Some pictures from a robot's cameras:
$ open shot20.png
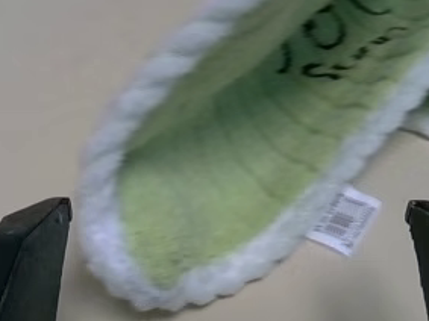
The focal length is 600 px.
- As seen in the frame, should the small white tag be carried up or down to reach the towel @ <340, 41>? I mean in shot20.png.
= up
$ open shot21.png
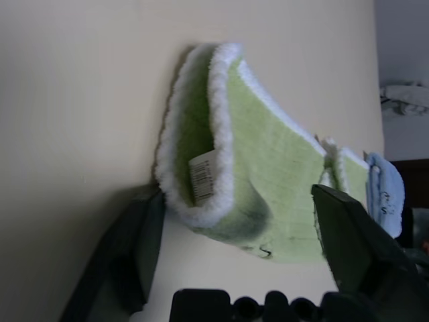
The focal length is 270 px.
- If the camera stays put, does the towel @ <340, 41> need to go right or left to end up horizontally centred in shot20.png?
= left
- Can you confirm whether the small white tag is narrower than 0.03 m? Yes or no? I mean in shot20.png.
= Yes.
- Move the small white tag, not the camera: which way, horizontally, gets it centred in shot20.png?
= left
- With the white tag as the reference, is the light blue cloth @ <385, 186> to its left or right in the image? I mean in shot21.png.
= right
